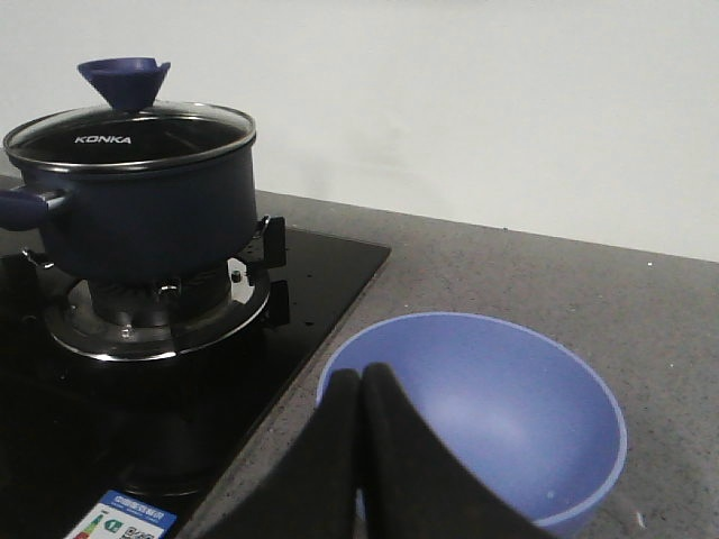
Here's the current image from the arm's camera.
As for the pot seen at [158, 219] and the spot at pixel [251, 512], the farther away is the pot seen at [158, 219].
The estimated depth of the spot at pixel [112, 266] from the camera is 372 mm.
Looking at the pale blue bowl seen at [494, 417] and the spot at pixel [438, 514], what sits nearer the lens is the spot at pixel [438, 514].
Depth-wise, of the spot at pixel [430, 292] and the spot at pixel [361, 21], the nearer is the spot at pixel [430, 292].
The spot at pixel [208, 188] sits 369 mm from the camera.
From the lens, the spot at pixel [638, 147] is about 559 mm away.
